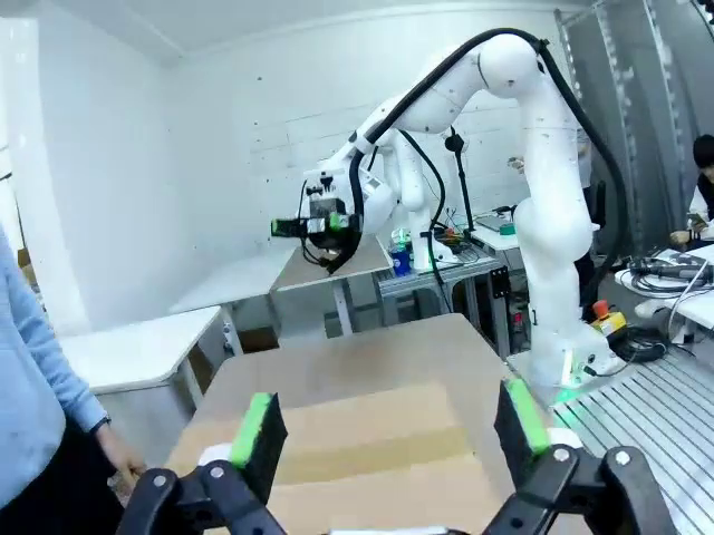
How far is the spot at (443,395) beyond the spot at (559,465) as seen from the camera, in mm? Leave out the unit.
Answer: 413
How far is the spot at (666,455) from where the picture was taken, in mm? Leave out the unit.
Answer: 421
Tell which is farther away: the spot at (261,513) or the spot at (495,373).
Answer: spot at (495,373)
I'm trying to figure out if the spot at (658,398) or the spot at (182,495) is closer to the camera. Which?
Answer: spot at (182,495)
Not the pixel distance, the real one: how far is the spot at (559,465) from the spot at (658,398), in mm? Leave out the unit.
Answer: 662
The spot at (261,513) to the spot at (666,455), how far, in mm? Leave out the unit.
Answer: 632
How far apart are the spot at (495,373) and the spot at (443,395) in real space, point to point, in mm? Leave out the unit.
Answer: 82
